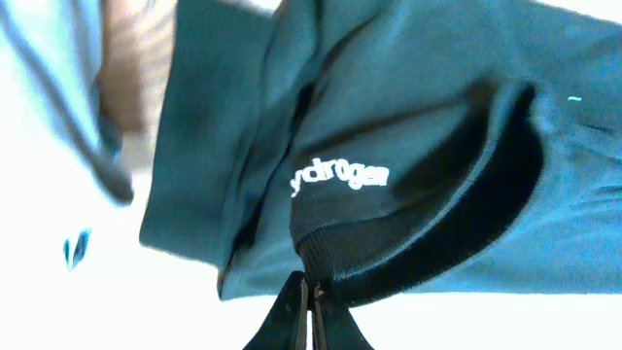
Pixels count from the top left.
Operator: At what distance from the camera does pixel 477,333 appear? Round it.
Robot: I'd say 33 cm.
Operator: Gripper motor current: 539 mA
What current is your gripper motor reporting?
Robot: 539 mA
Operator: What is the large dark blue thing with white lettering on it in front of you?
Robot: It is a crumpled piece of fabric that looks like a garment.
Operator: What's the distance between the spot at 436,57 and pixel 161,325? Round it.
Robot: I'd say 31 cm.
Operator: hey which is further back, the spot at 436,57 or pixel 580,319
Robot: It would be pixel 580,319.
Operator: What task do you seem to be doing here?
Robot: Probably folding or straightening clothes
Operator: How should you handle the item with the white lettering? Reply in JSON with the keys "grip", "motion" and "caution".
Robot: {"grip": "pinch a fold or edge gently but firmly", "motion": "lift slowly, then spread it out flat", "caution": "avoid snagging or over-stretching the fabric"}
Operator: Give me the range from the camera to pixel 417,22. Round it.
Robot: I'd say 18 cm.
